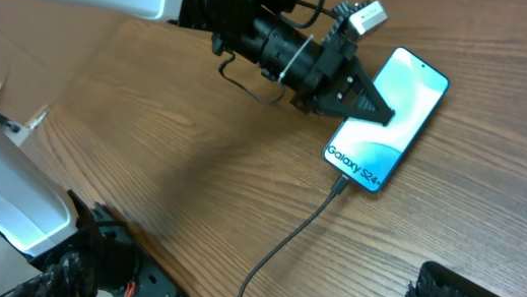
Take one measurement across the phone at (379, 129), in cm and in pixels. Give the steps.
Physical size ~ 15.1 cm
Edge pixels: (348, 175), (425, 63)
Apparent size = sqrt((425 - 348)**2 + (175 - 63)**2) = 136 px
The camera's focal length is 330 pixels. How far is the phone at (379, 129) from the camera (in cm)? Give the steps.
Distance from the camera = focal length * physical size / apparent size = 330 * 15.1 / 136 = 36.6 cm
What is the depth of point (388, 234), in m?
0.36
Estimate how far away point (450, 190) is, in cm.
35.3
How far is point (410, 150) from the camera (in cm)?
39.2
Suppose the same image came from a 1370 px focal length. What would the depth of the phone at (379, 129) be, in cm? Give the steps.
Distance from the camera = focal length * physical size / apparent size = 1370 * 15.1 / 136 = 152.1 cm
